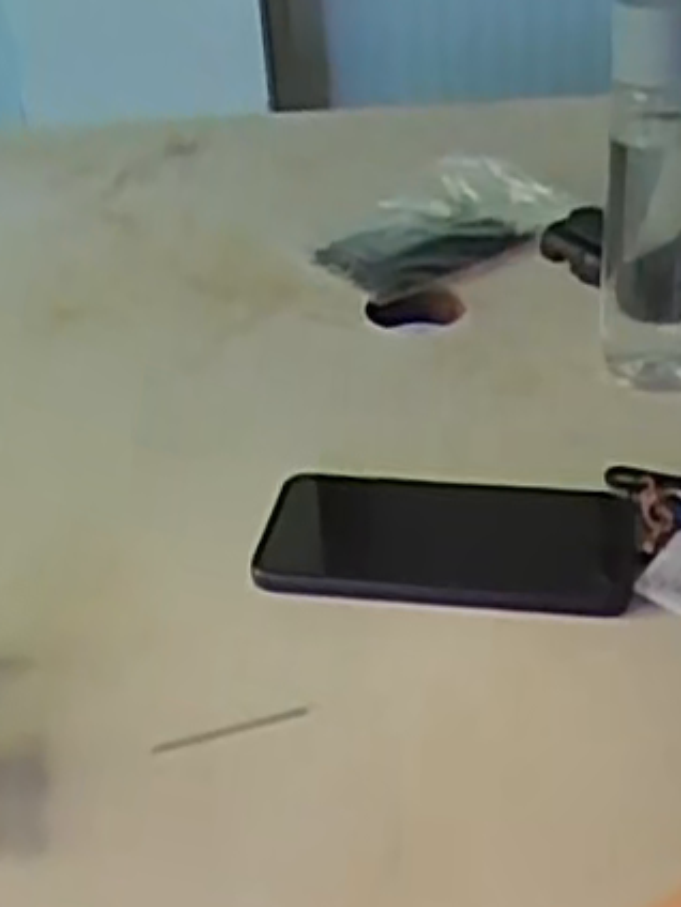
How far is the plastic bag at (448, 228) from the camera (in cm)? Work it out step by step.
Edge pixels: (314, 259), (582, 203)
Actual size ≈ 17.4 cm
Size in pixels = √((582 − 314)² + (259 − 203)²) = 274 px
Focal length ≈ 1390 px
Distance = focal length × actual size / size in pixels = 1390 × 17.4 / 274 = 88.3 cm
